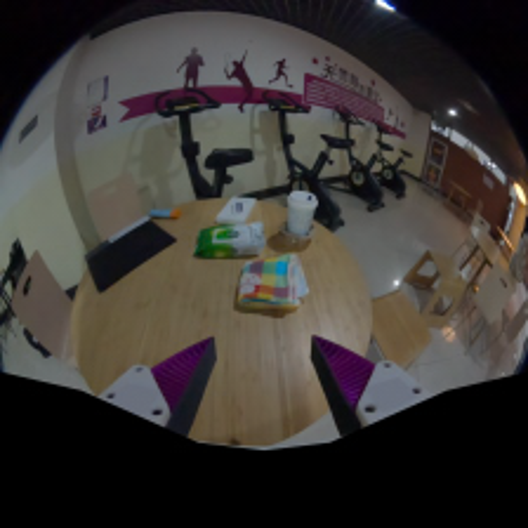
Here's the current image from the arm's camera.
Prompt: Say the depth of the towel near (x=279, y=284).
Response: I'd estimate 46.7 cm.

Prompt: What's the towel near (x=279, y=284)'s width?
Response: My estimate is 15.2 cm.

